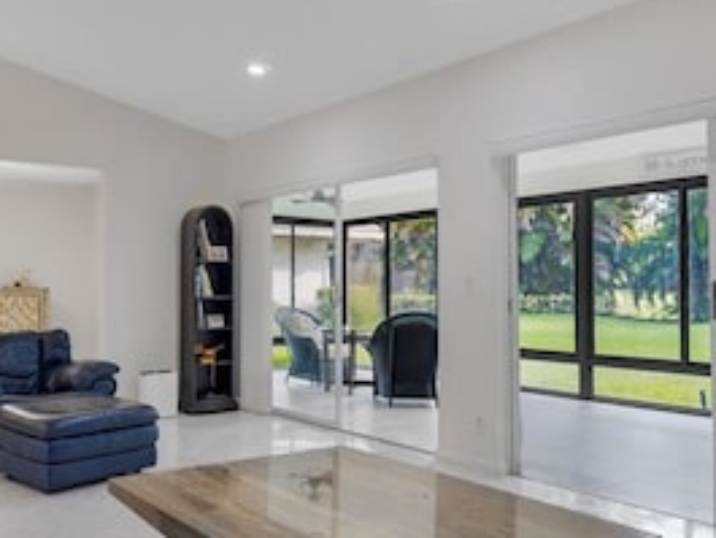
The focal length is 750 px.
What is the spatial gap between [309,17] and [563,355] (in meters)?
4.51

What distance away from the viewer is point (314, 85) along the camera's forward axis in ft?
19.4

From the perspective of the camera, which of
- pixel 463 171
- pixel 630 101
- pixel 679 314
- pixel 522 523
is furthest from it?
pixel 679 314

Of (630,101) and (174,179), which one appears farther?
(174,179)

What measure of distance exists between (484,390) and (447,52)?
88.2 inches

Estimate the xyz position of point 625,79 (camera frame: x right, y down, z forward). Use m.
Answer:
(1.42, -1.03, 4.30)

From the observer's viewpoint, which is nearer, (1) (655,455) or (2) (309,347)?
(1) (655,455)

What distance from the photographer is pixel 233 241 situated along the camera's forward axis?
733 cm

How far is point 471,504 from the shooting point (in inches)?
102

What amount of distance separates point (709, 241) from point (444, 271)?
1689 millimetres

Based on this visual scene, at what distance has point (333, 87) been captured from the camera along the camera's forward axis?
5928mm

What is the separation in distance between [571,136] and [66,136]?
4303mm

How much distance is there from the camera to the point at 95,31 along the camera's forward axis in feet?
17.3

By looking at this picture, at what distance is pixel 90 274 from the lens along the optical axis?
26.7ft

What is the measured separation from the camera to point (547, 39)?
468cm

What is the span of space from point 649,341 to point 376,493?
4.95 metres

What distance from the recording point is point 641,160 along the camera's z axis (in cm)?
712

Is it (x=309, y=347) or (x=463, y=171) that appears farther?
(x=309, y=347)

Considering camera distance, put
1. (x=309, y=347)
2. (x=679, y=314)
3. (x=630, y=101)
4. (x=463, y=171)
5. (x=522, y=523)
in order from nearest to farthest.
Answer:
(x=522, y=523), (x=630, y=101), (x=463, y=171), (x=679, y=314), (x=309, y=347)

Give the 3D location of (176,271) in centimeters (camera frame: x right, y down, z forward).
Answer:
(-181, 3, 715)

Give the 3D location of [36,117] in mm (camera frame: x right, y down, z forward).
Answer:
(-2840, -1327, 6251)

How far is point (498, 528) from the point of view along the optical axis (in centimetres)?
233

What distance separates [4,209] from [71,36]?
9.53ft
